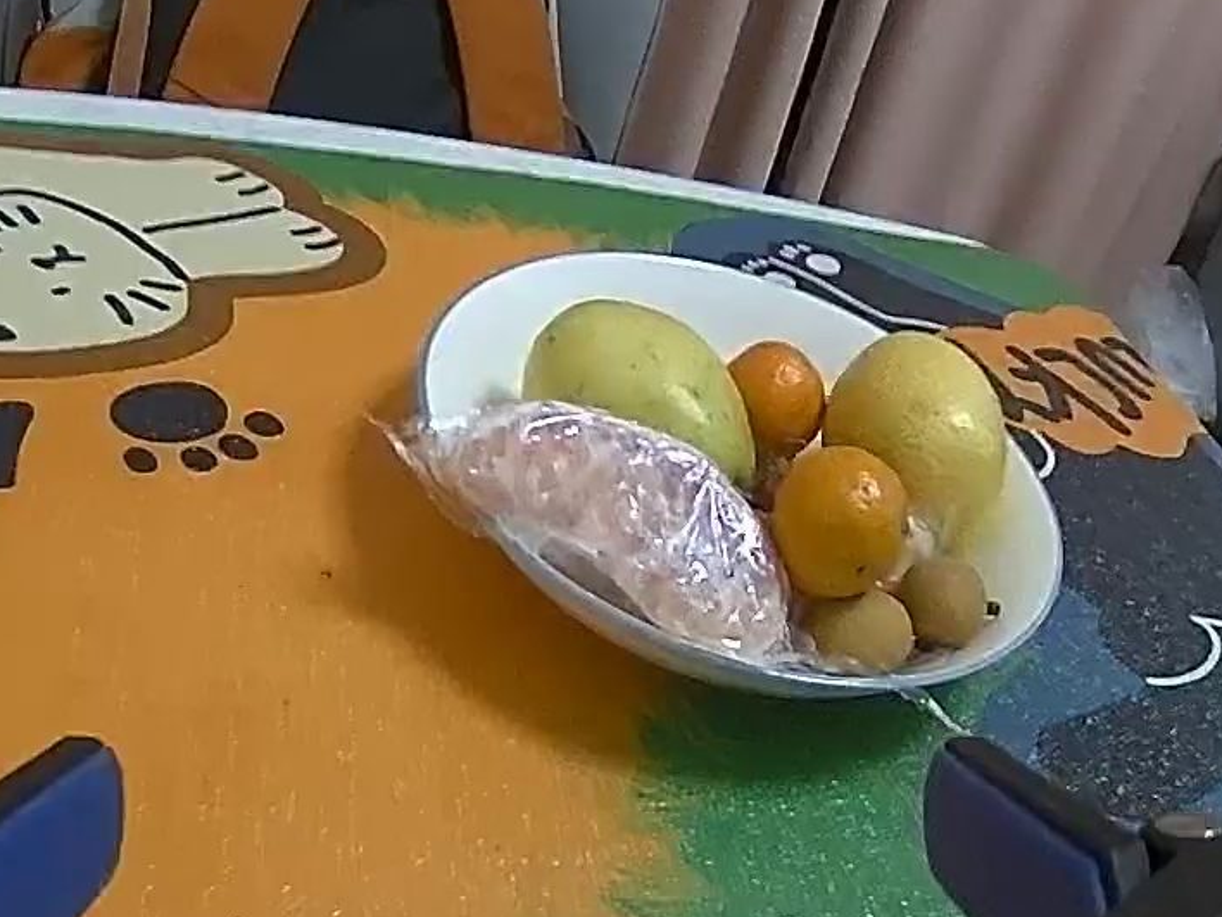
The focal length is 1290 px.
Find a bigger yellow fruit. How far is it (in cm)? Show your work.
Location: (920, 404)
Edge pixels: (853, 359), (1001, 489)
Span in pixels = √((1001 − 853)² + (489 − 359)²) = 197 px
Physical span ≈ 6.2 cm
Depth = focal length × physical span / span in pixels = 1290 × 6.2 / 197 = 40.6 cm
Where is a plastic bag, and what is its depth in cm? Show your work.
Location: (623, 505)
Edge pixels: (457, 418), (788, 598)
Span in pixels = √((788 − 457)² + (598 − 418)²) = 377 px
Physical span ≈ 9.7 cm
Depth = focal length × physical span / span in pixels = 1290 × 9.7 / 377 = 33.2 cm
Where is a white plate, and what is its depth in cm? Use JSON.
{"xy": [470, 365], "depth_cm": 38.9}
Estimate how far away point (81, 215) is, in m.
0.476
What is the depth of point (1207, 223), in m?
2.034
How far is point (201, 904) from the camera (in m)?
0.262
